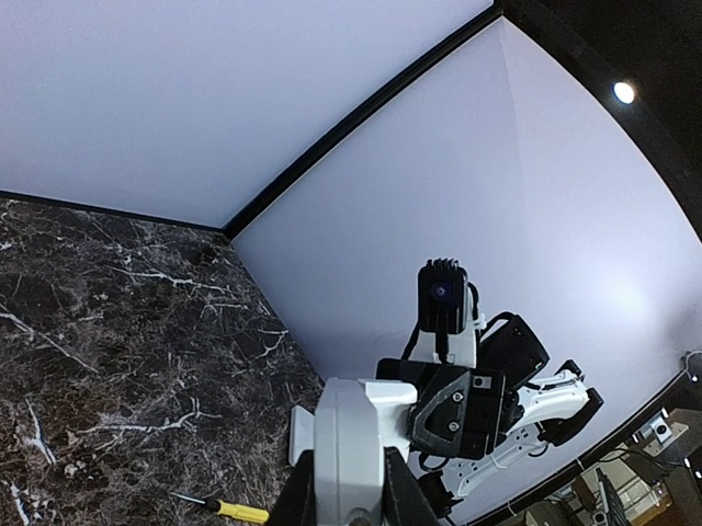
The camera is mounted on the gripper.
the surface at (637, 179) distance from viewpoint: 67.9 cm
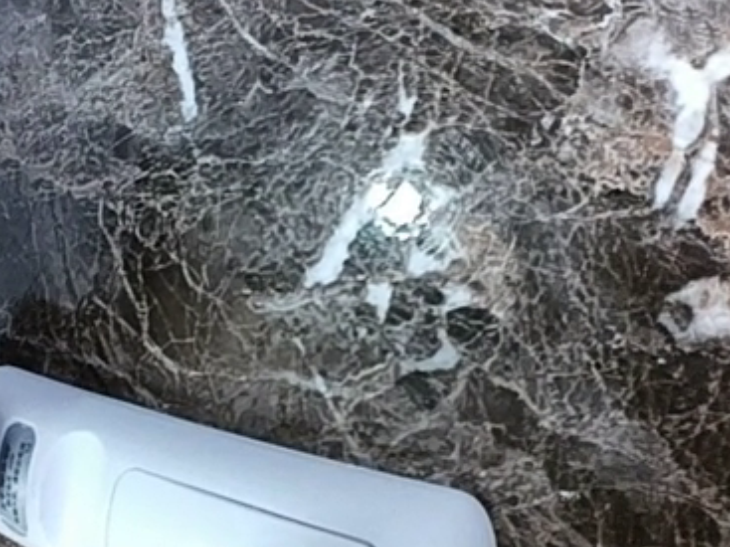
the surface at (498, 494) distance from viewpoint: 12.0 cm
